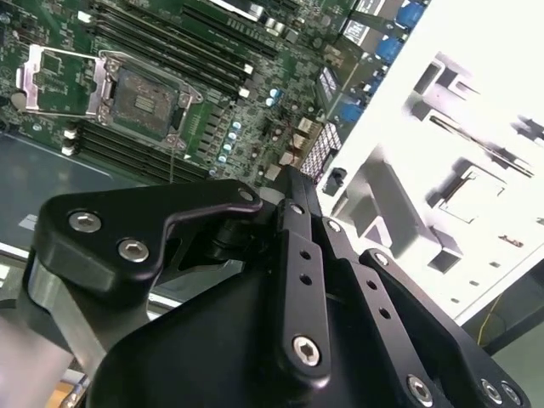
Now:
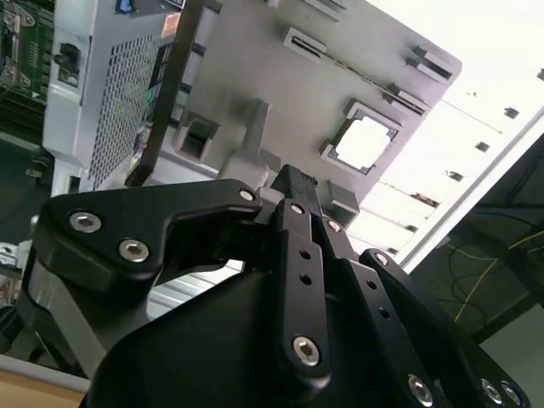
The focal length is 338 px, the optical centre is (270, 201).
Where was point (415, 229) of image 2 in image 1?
[498, 265]
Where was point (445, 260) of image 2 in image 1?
hidden
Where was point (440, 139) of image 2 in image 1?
[535, 193]
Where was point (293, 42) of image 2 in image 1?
[430, 120]
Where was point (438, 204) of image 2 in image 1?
[523, 245]
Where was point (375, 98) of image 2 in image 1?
[486, 160]
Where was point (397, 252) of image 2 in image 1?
[478, 284]
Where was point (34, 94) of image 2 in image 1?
[188, 156]
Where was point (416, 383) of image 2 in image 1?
on the gripper
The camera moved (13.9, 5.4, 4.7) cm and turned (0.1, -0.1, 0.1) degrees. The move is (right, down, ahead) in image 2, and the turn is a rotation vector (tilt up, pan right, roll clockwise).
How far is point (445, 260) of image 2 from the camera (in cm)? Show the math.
In image 1: hidden, so can't triangulate
Depth by eye ≈ 145.9 cm
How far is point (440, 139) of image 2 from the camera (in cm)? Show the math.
In image 1: (535, 193)
Lens distortion: small
Without the rotation = (535, 193) rotated by (-0.1, 0.1, -0.1) degrees = (536, 193)
Disparity in x = 536 − 440 = 96 px
Pixels from centre = 536 − 270 = 266 px
Depth = (focal length × move right − pixels from centre × move ahead) ÷ disparity = (338 × 13.9 − 266 × 4.7) ÷ 96 = (4698.2 − 1250.2) ÷ 96 = 3448 ÷ 96 = 35.9 cm
